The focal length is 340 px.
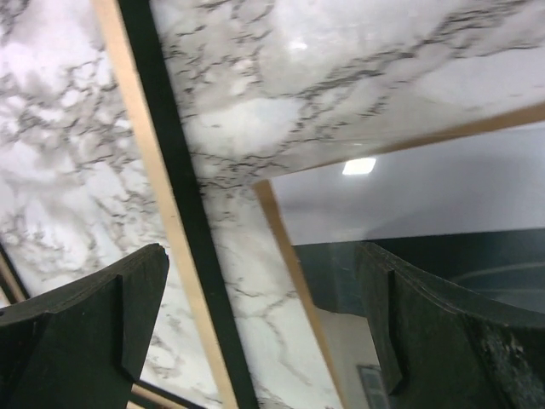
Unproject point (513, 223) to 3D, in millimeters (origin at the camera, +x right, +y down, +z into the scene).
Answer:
(85, 6, 117)

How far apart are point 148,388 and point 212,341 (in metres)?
0.185

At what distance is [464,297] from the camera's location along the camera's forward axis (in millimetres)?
83

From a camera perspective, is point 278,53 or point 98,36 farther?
point 98,36

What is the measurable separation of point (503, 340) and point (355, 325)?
121 millimetres

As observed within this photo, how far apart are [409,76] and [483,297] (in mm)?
78

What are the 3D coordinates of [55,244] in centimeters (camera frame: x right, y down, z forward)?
(-20.3, 3.6, 30.7)

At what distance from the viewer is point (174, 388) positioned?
313mm

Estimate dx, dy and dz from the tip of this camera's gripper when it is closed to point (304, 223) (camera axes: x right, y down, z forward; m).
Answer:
(0.020, -0.011, 0.010)

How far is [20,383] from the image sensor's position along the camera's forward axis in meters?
0.064

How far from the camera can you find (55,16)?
7.38 inches

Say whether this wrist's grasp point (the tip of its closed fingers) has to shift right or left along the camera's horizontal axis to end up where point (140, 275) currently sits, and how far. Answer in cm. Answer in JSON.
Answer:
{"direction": "left", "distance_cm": 4.2}

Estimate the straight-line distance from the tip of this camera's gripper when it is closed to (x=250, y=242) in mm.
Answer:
39

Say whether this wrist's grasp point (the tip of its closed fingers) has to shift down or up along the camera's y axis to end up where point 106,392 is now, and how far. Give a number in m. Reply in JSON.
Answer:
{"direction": "down", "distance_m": 0.034}

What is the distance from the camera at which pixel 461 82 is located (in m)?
0.111

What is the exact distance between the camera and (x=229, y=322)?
219 mm

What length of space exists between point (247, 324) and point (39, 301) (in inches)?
5.95

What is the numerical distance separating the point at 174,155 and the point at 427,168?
0.119m

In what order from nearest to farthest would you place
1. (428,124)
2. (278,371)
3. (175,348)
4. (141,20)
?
1. (428,124)
2. (141,20)
3. (278,371)
4. (175,348)

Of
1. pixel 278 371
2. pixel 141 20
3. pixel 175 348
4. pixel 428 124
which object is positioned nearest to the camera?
pixel 428 124

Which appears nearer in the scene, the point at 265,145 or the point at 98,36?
the point at 265,145

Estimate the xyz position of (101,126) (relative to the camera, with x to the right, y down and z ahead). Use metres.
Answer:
(-0.108, -0.050, 0.208)

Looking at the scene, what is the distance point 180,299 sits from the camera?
0.802 feet

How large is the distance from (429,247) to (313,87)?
8.0 cm

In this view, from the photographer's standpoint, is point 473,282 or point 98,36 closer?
point 473,282

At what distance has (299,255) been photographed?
0.169 meters

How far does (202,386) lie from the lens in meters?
0.285
